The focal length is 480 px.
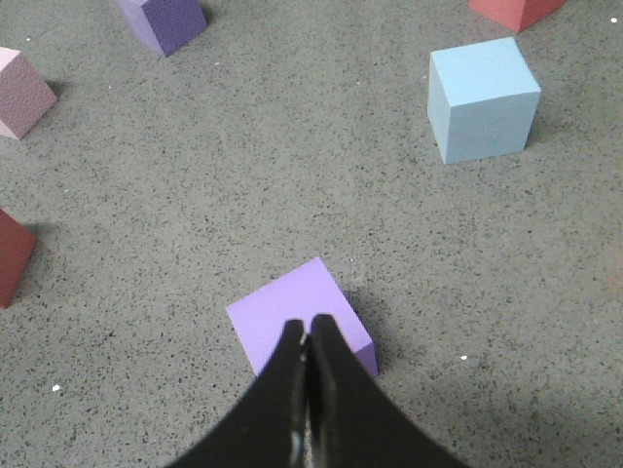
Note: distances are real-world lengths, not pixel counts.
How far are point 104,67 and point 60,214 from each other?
190 mm

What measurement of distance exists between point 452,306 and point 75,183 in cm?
33.2

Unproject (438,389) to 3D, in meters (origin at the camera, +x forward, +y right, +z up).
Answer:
(0.285, 0.077, -0.099)

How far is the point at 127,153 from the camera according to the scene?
1.431 ft

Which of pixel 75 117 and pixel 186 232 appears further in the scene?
pixel 75 117

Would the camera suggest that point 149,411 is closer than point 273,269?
Yes

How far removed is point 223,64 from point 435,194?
0.851 ft

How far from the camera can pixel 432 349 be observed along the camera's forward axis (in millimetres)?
298

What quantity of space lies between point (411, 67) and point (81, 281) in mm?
333

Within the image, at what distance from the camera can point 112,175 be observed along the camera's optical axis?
425 millimetres

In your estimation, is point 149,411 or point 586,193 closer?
point 149,411

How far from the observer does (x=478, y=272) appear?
321 mm

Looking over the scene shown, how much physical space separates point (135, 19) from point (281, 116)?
0.20m

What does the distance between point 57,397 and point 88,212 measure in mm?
152

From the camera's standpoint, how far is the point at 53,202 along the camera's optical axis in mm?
418

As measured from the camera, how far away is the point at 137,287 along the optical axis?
1.172 ft

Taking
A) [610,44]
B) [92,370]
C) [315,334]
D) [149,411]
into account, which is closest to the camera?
[315,334]

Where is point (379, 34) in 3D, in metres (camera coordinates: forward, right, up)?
(0.472, 0.069, 0.184)

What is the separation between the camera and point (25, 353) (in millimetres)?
342

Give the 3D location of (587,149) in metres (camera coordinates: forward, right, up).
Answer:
(0.361, 0.208, 0.054)

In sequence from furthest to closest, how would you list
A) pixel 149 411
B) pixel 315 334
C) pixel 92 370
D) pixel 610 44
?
pixel 610 44 > pixel 92 370 > pixel 149 411 > pixel 315 334

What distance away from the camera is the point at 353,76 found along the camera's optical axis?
1.460ft

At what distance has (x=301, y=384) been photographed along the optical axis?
3.45 inches
